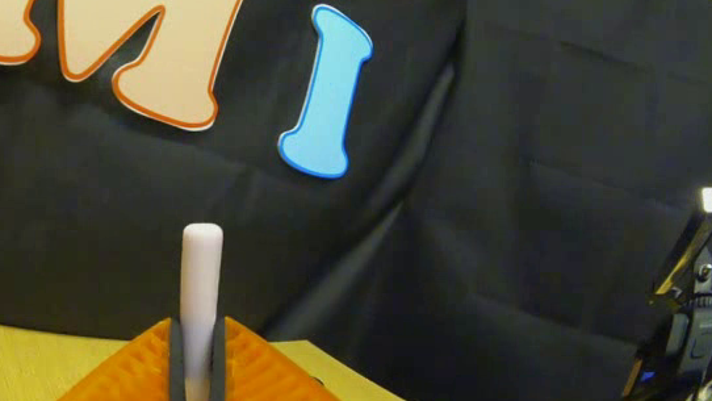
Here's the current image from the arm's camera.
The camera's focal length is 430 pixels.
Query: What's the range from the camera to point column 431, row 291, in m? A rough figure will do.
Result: 0.99 meters
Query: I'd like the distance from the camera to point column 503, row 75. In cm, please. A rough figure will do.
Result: 97 centimeters
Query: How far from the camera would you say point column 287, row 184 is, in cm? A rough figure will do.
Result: 65 centimeters
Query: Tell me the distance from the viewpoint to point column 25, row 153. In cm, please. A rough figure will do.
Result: 32 centimeters
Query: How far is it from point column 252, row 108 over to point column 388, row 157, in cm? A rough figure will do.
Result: 39 centimeters
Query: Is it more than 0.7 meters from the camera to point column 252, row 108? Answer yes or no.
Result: No
